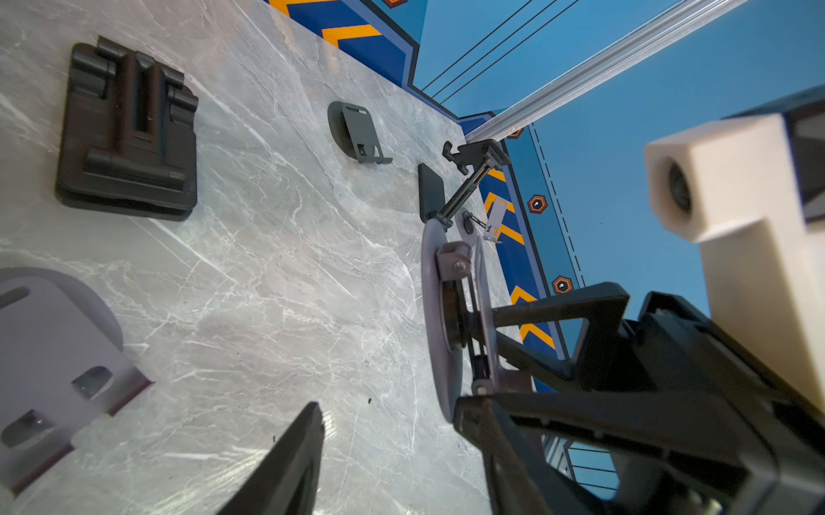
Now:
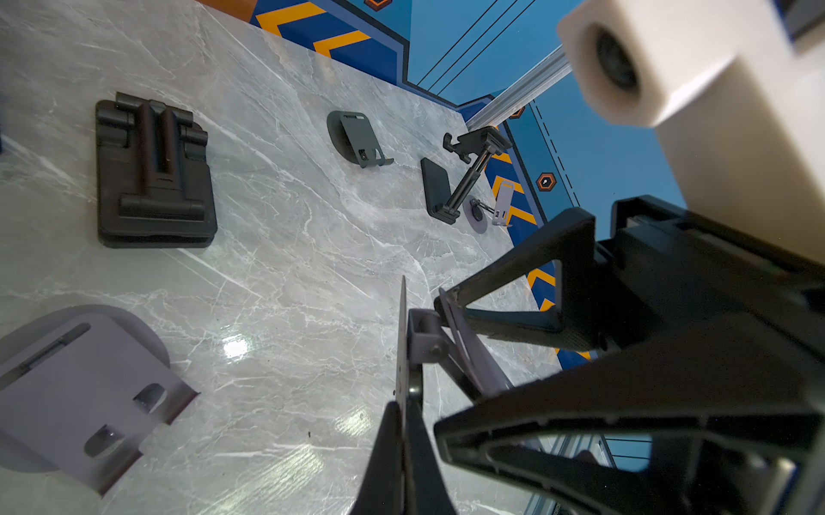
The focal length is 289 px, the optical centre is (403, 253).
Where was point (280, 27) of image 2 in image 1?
[289, 7]
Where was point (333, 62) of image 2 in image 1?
[340, 52]
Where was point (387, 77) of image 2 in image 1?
[392, 77]
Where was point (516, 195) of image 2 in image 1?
[507, 213]
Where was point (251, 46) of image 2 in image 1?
[257, 20]
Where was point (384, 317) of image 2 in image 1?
[366, 320]
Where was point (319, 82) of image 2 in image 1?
[323, 70]
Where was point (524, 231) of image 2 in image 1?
[510, 250]
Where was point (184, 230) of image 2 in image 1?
[159, 198]
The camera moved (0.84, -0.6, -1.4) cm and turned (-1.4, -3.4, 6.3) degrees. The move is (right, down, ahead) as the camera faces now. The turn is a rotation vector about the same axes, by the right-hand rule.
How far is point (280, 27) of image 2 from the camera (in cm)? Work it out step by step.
Same point in image 1: (289, 7)
Lens distortion: small, but non-square pixels can throw off triangulation
Depth by eye: about 39.3 cm
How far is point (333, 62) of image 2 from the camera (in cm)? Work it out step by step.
Same point in image 1: (340, 52)
Lens distortion: small, but non-square pixels can throw off triangulation
Depth by eye: about 45.3 cm
